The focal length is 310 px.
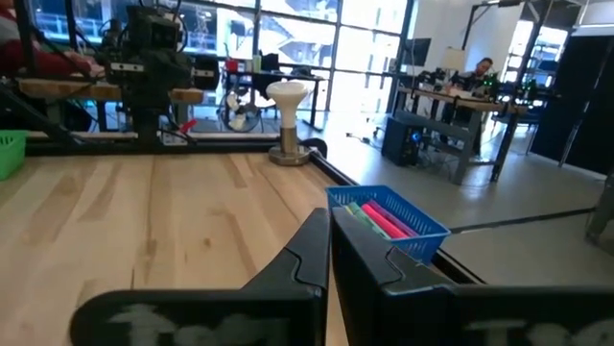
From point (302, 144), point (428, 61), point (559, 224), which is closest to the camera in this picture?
point (302, 144)

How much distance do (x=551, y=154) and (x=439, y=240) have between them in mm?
4864

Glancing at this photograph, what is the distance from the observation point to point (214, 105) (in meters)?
3.808

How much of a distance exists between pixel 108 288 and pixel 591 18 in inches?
209.39

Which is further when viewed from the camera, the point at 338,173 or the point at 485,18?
the point at 485,18

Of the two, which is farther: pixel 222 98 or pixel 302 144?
pixel 222 98

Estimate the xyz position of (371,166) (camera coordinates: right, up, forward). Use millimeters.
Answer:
(713, 41, 3356)

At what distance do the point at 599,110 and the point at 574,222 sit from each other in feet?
6.574

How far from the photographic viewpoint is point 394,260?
0.225 feet

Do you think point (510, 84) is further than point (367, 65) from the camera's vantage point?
No

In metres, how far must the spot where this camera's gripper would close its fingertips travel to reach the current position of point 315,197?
0.461

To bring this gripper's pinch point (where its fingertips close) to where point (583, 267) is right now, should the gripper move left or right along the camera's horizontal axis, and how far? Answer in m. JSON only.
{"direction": "right", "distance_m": 1.731}

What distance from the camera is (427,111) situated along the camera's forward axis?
12.736 ft

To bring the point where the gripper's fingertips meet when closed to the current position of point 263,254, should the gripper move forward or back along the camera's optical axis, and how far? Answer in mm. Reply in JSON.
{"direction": "forward", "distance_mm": 287}

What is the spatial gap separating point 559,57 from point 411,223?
4908mm

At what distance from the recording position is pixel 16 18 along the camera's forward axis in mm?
1407

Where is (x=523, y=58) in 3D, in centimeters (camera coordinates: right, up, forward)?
(248.2, 127.5, 351.9)

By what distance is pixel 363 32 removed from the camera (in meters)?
4.728

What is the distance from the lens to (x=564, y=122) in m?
3.932

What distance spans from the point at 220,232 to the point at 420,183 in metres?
2.889

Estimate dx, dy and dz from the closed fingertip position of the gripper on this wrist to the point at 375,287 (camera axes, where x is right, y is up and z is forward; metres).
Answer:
(0.004, -0.005, -0.046)

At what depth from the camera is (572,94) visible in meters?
3.842

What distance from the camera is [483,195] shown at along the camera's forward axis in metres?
2.920

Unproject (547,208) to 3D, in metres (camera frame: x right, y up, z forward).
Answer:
(2.182, -0.338, 2.789)

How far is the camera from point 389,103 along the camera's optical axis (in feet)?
16.166

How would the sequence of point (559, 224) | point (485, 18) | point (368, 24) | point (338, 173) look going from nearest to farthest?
point (338, 173)
point (559, 224)
point (485, 18)
point (368, 24)

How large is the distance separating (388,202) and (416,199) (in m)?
2.366
